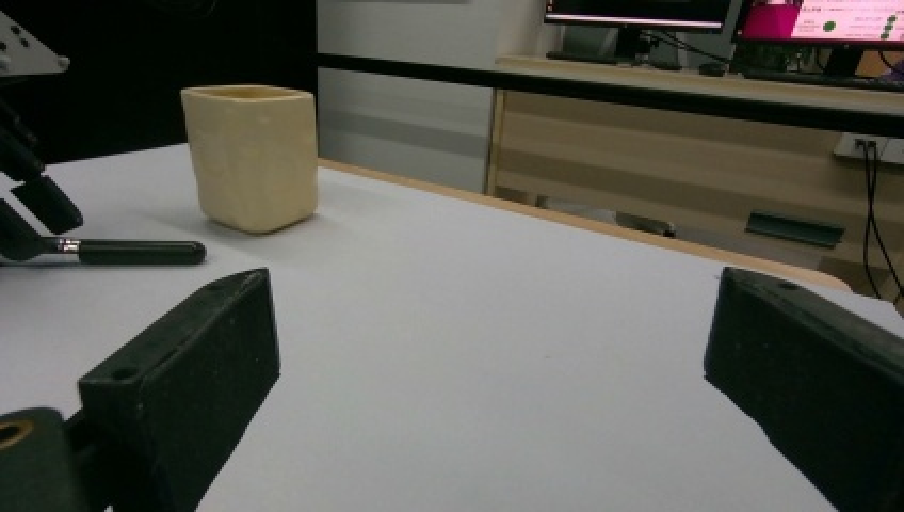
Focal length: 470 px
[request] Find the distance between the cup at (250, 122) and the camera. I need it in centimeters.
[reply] It's 34.6 centimeters away.
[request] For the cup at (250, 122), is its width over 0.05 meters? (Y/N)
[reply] Y.
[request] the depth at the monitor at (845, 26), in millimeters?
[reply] That's 1323 millimeters.
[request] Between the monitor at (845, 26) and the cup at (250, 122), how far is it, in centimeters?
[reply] That's roughly 170.6 centimeters.
